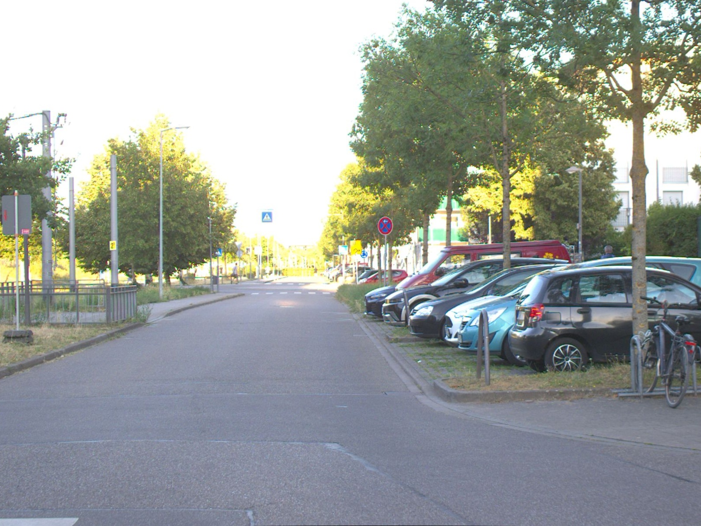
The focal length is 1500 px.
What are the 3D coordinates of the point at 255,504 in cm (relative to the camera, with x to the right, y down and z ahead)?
(-63, 158, 990)

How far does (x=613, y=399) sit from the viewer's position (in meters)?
17.2

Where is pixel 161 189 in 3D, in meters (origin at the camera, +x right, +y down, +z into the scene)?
(-9.73, -3.76, 77.51)

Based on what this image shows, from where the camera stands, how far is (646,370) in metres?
17.1

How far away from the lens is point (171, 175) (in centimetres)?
7689

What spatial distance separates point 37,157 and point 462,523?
2404 centimetres

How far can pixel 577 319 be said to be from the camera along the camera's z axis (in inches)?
796

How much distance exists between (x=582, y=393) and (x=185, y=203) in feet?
201

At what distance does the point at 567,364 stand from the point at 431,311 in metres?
8.27

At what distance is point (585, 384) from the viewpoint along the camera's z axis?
1790 centimetres

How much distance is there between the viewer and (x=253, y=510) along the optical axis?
9653 mm

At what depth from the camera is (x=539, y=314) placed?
20424 mm

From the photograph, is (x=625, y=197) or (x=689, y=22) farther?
(x=625, y=197)

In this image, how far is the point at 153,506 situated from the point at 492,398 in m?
8.02

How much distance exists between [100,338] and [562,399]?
16262 mm

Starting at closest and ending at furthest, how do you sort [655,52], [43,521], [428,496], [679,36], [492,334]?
[43,521] < [428,496] < [655,52] < [679,36] < [492,334]

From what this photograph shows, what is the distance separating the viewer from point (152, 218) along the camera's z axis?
75.9 meters

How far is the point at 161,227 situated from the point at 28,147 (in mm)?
45245

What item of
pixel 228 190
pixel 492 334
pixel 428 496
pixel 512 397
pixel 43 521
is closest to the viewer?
pixel 43 521

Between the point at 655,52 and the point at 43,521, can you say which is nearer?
the point at 43,521

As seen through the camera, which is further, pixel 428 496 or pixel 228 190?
pixel 228 190

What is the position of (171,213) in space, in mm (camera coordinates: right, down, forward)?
(-9075, -2502, 76130)

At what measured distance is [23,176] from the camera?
31.3 m
